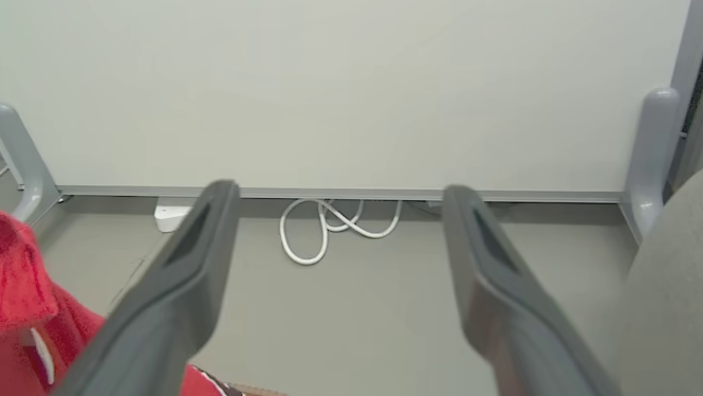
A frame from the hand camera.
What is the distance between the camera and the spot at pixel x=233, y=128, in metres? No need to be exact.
0.76
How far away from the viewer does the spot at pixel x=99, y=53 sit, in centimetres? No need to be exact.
71
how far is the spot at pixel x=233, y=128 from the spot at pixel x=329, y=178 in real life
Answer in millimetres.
162
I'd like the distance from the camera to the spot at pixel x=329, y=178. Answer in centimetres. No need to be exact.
79
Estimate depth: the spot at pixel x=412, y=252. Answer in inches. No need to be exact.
31
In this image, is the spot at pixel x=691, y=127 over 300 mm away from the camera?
yes
